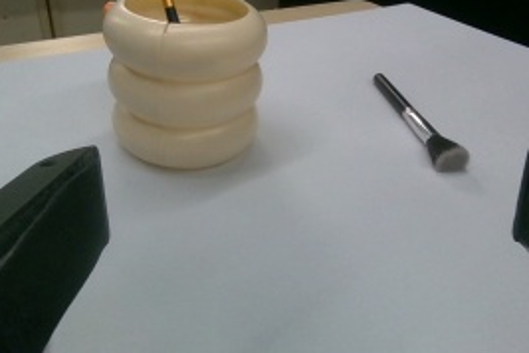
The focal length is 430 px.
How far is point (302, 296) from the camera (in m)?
0.215
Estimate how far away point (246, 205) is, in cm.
26.8
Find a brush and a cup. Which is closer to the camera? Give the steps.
Brush: at (450, 155), depth ≈ 31.4 cm
Cup: at (185, 74), depth ≈ 24.6 cm
Compare the depths: 24.6 < 31.4
Closer: cup
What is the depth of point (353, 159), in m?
0.321
